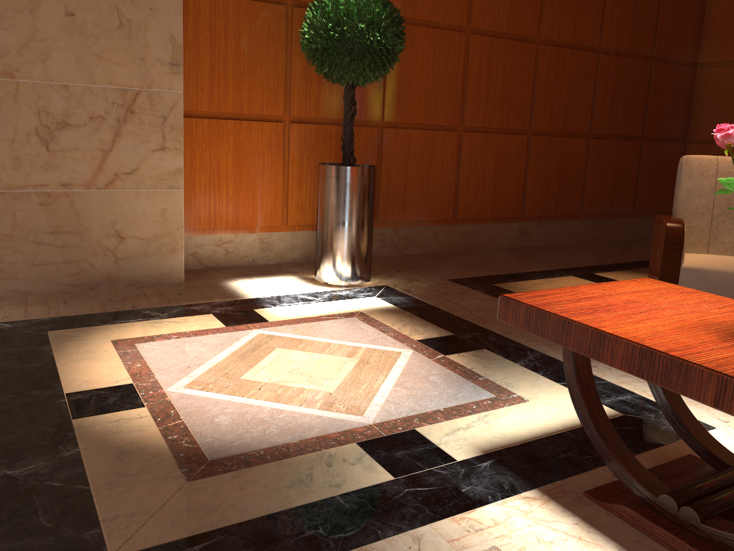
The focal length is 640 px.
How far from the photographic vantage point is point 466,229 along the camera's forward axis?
5.67 m

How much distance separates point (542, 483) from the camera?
1.91 m

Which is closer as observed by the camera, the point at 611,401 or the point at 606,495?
the point at 606,495

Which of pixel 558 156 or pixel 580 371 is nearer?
pixel 580 371

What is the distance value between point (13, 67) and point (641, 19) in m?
5.58

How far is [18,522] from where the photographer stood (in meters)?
1.61

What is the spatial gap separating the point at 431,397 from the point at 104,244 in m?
2.33

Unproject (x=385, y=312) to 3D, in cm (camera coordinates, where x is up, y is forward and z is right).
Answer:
(-36, 364, 10)

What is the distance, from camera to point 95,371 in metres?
2.60

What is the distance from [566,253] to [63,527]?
196 inches

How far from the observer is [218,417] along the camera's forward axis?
2.24 meters

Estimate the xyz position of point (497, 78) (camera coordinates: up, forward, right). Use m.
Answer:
(1.48, 5.49, 1.13)

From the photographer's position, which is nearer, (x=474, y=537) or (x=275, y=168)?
(x=474, y=537)

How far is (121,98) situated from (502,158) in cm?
330

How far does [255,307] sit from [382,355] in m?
0.99

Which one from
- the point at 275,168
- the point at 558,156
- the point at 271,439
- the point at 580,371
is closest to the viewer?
the point at 580,371

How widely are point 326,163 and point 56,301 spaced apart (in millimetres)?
1898

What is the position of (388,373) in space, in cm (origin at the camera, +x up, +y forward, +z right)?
(-53, 273, 9)

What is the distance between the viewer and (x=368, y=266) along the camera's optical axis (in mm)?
4308

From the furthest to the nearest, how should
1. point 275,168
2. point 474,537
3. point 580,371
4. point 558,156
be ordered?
point 558,156 > point 275,168 > point 580,371 > point 474,537

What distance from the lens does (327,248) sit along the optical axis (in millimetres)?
4215

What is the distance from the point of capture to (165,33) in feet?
12.4

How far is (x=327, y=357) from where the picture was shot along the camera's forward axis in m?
2.88
